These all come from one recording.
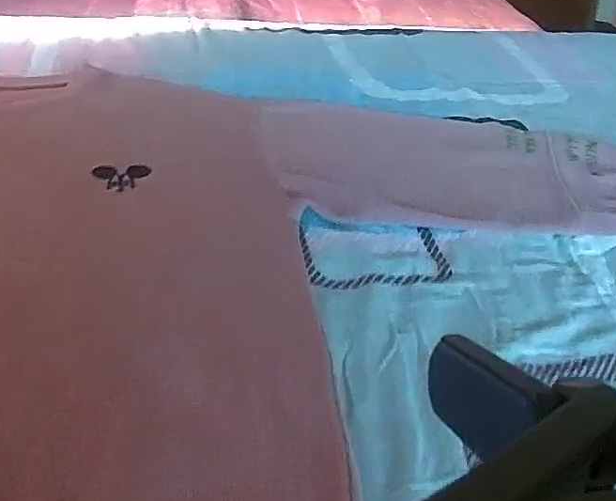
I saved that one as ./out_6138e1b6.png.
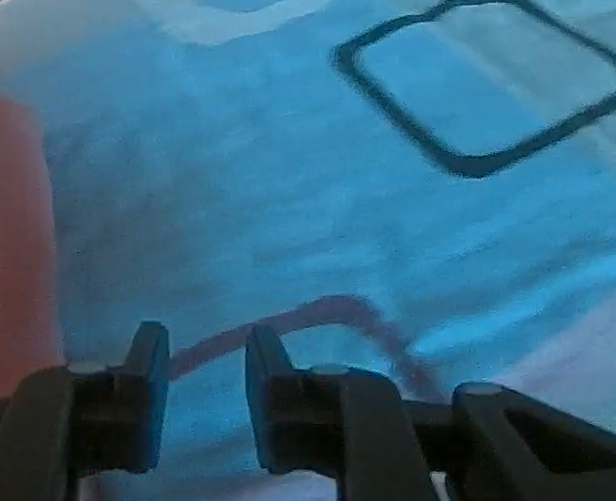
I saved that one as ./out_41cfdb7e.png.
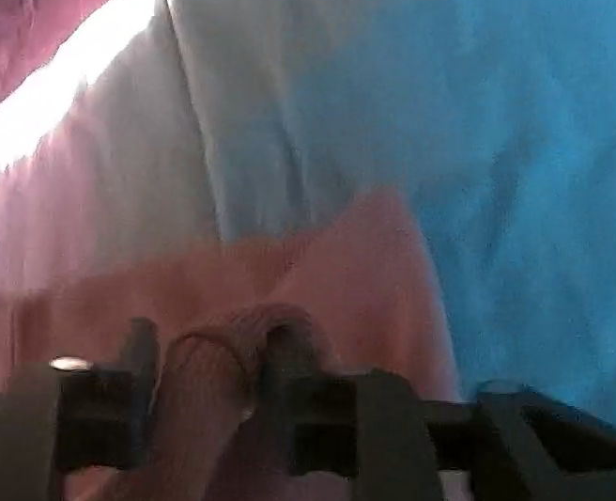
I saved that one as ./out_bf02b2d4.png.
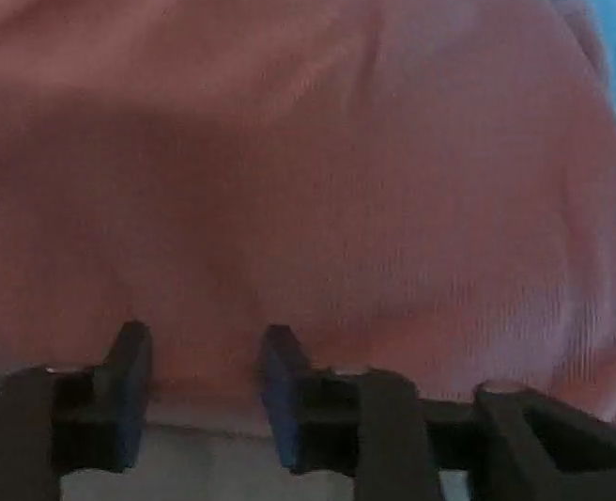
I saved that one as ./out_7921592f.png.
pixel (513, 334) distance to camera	17.6 centimeters
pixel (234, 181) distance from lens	19.6 centimeters
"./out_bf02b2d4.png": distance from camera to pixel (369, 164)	19.9 centimeters
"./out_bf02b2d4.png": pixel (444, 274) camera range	17.0 centimeters
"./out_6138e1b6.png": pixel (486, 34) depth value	79.6 centimeters
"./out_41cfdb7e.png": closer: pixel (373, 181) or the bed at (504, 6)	pixel (373, 181)
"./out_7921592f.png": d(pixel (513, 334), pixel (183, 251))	8.9 centimeters
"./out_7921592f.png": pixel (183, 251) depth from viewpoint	18.3 centimeters
